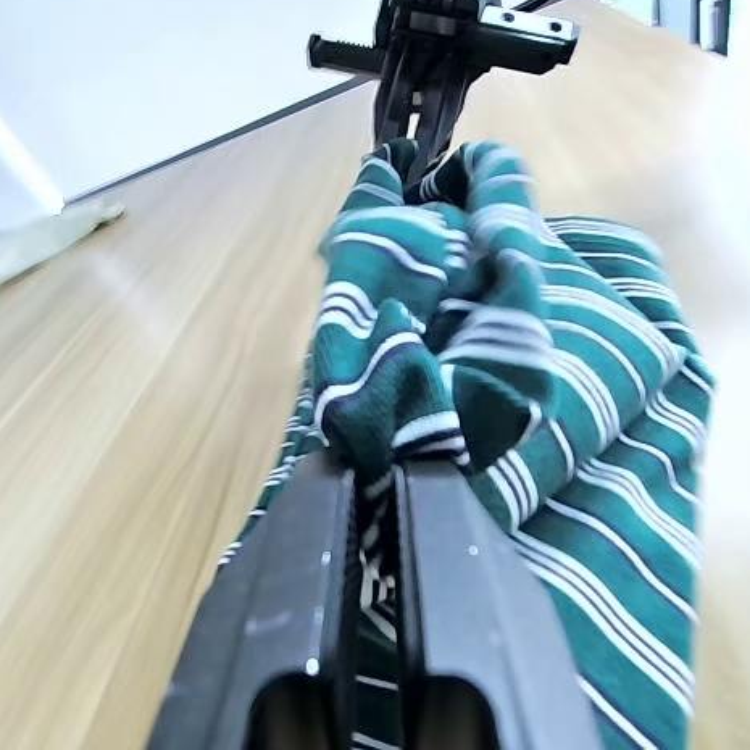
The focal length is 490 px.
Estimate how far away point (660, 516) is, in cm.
12.8
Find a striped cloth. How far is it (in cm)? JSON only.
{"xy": [512, 342], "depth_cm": 9.9}
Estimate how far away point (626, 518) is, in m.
0.12
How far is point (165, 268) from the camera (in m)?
0.47
